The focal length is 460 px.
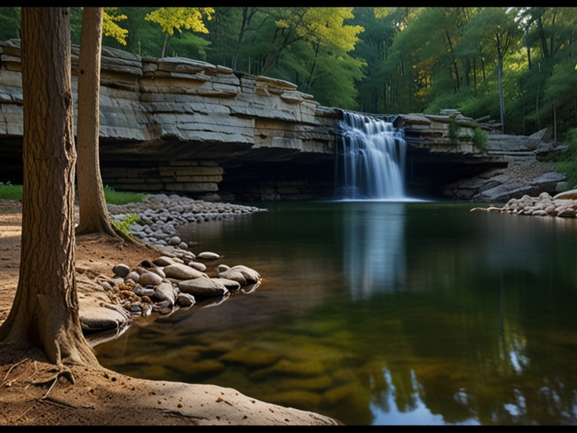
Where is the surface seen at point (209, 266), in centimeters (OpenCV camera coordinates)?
(-117, 75, 695)

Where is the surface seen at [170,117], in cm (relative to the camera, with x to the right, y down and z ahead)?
(-499, -416, 1967)

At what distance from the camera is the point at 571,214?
1553 cm

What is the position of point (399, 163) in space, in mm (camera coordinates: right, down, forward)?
(6656, -3172, 27459)

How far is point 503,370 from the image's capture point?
3.09 m

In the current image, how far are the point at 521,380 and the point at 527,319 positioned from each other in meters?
1.52

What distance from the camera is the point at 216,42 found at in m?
34.5

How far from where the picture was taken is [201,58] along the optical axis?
110 ft

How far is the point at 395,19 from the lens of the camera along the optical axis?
2026 inches

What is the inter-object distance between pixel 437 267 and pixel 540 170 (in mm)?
24785

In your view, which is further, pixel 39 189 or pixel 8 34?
pixel 8 34

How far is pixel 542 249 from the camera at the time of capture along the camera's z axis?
8520mm

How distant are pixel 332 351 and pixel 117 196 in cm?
1355

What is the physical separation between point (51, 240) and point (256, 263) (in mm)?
4467

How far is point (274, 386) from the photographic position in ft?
9.64

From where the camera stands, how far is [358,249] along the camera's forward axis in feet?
28.7

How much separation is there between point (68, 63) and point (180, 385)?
208 centimetres

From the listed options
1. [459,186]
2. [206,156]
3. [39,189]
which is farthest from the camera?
[459,186]

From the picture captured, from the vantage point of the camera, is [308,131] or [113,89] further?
[308,131]

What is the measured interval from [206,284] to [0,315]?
84.5 inches

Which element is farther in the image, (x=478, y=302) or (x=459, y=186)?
(x=459, y=186)

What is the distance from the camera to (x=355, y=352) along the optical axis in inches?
138

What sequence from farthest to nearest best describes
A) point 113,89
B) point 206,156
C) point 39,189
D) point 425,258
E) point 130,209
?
point 206,156
point 113,89
point 130,209
point 425,258
point 39,189
